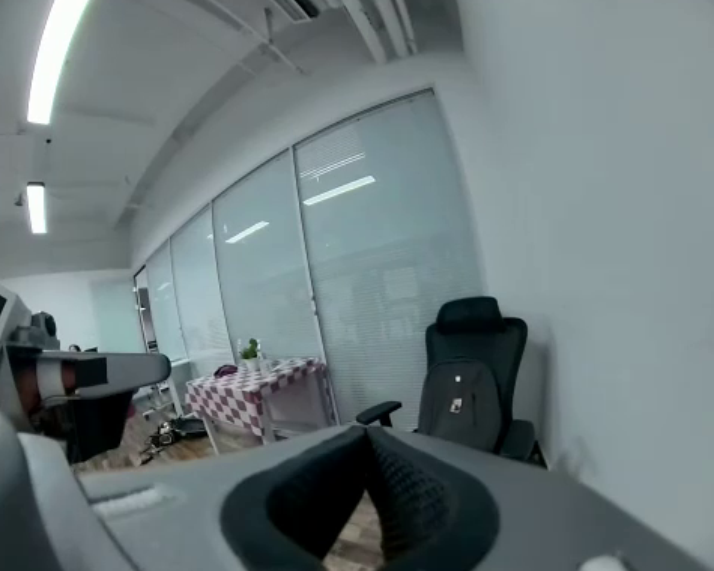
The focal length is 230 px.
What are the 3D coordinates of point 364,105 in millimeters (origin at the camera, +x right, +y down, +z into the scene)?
(40, -1284, 1429)

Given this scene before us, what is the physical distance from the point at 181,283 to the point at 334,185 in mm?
2328

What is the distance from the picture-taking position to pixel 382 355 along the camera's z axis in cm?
139.3

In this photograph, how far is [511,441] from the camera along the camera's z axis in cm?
48.2

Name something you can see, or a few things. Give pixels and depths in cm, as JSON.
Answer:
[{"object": "bag", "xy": [457, 400], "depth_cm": 85.6}, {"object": "chair", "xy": [480, 325], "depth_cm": 101.9}]

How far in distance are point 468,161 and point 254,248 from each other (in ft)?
5.55

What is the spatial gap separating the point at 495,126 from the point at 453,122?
0.25m

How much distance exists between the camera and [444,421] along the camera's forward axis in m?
0.81

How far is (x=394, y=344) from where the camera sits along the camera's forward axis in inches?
53.49

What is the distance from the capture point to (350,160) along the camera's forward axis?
1482mm

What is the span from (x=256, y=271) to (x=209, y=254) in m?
0.78

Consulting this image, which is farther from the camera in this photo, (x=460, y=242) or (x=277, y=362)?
(x=277, y=362)

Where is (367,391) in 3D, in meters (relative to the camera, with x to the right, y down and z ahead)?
(0.068, 0.720, 1.436)

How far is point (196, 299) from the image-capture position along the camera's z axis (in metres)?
2.31

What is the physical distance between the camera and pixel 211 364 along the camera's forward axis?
88.12 inches

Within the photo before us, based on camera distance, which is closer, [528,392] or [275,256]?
[528,392]

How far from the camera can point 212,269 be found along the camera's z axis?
2.14 meters

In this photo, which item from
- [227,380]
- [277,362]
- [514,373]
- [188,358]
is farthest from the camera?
[188,358]
